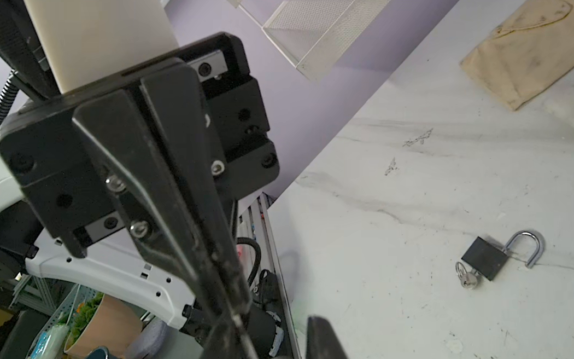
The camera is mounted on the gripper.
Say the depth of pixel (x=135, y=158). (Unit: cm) 10.7
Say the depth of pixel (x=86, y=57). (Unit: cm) 12.9
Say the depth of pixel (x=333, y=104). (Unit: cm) 72.8
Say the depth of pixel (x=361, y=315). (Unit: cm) 47.0
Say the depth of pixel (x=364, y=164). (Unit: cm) 60.6
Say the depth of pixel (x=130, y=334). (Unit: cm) 85.0
